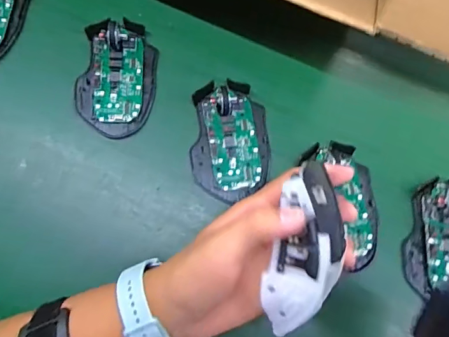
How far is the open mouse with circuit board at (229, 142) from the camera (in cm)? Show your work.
Edge pixels: (230, 79), (229, 204)
True size ~ 11.6 cm
Size in the image = sqrt((230 - 229)**2 + (204 - 79)**2) = 125 px
Focal length ~ 420 px
Distance = focal length * true size / size in the image = 420 * 11.6 / 125 = 39.0 cm
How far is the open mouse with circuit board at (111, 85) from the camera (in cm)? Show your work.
Edge pixels: (116, 19), (116, 139)
True size ~ 11.4 cm
Size in the image = 139 - 19 = 120 px
Distance = focal length * true size / size in the image = 420 * 11.4 / 120 = 39.9 cm
